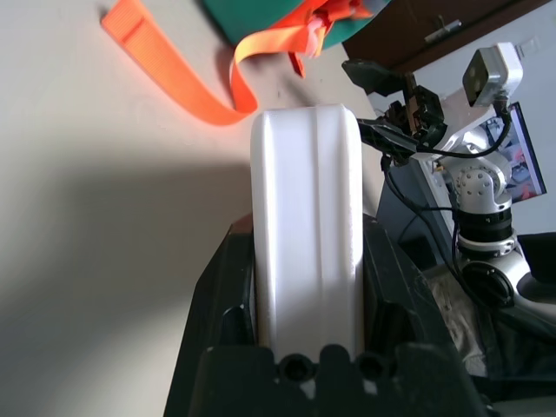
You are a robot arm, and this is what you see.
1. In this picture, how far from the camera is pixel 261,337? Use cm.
9.5 cm
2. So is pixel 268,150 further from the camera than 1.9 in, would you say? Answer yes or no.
Yes
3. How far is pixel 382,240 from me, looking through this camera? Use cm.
10.3 cm
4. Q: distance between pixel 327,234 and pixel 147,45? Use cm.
18.3 cm
